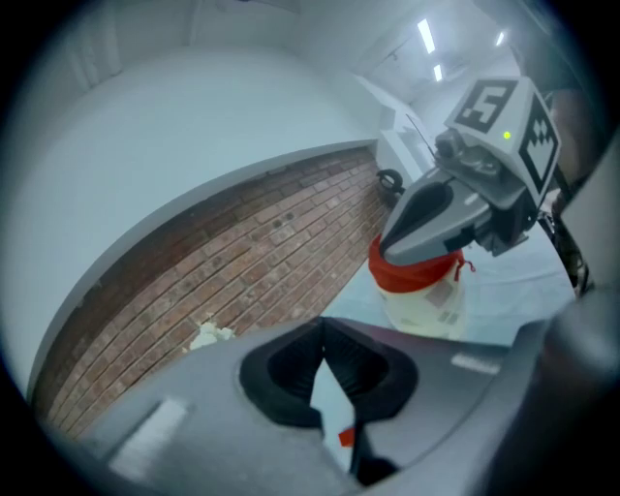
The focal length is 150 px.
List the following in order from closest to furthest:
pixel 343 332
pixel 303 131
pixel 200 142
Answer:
1. pixel 343 332
2. pixel 200 142
3. pixel 303 131

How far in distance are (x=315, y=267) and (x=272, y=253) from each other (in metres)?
0.205

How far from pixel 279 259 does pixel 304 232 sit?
0.171 metres

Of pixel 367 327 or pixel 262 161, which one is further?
pixel 262 161

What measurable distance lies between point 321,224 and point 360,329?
66.0cm

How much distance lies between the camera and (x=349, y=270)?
0.754 m

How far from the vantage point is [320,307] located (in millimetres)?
634

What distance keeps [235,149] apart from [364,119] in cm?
112.0

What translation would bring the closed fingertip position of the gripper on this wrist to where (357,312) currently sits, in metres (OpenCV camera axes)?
(0.153, 0.194, 0.392)

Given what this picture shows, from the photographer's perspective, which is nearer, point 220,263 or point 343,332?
point 343,332

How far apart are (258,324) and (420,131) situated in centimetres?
279.0

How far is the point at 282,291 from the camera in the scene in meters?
0.570

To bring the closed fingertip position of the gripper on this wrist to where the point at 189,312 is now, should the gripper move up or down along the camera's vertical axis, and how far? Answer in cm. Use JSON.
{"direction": "down", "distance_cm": 18.0}

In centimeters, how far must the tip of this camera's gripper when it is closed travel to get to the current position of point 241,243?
51.3

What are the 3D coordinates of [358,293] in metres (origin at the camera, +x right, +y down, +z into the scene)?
(0.192, 0.204, 0.600)

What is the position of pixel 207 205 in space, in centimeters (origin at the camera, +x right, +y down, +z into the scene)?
(-41.6, -15.7, 48.3)

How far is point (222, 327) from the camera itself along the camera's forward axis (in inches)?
17.10

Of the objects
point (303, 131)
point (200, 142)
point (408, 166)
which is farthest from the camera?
point (408, 166)

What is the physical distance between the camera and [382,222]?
0.982 metres

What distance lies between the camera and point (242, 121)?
1.533ft

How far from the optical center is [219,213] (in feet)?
1.651

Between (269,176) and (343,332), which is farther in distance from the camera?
(269,176)

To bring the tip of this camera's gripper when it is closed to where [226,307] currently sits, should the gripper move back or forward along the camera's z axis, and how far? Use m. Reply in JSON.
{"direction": "forward", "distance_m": 0.348}

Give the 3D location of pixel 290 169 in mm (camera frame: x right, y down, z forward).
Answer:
(-126, -398, 695)

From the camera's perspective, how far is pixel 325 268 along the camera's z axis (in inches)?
26.98

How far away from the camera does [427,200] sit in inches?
5.24

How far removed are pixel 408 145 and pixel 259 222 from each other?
2.180 metres
